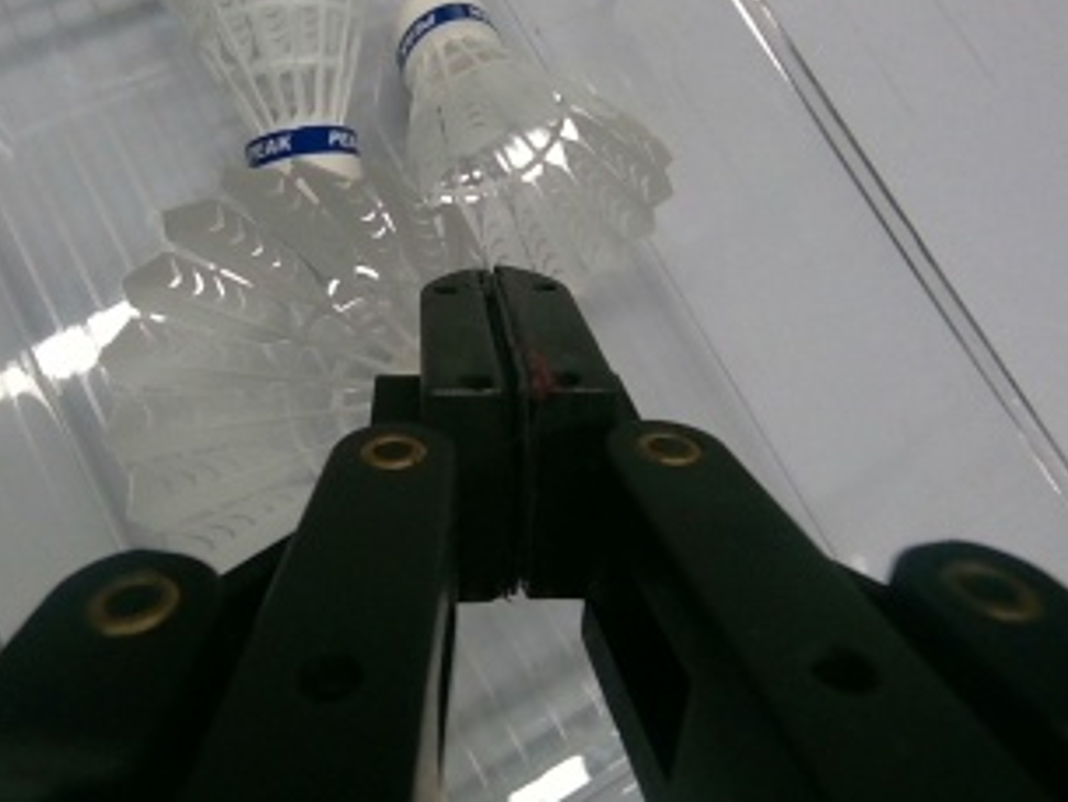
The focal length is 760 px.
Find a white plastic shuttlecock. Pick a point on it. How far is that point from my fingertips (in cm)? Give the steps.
Where the fingertips would meet: at (483, 349), depth ≈ 10.8 cm
White plastic shuttlecock: at (526, 152), depth ≈ 15.8 cm
Ahead = object depth − fingertip depth = 15.8 − 10.8 = 5.0 cm
Right of the fingertips ≈ 1.1 cm
Down from the fingertips ≈ -4.3 cm
Straight-line distance = √(ahead² + right² + down²) = √(5.0² + 1.1² + (-4.3)²) = 6.7 cm
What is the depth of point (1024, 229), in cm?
22.0
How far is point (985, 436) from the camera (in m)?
0.20
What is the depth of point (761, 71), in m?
0.22
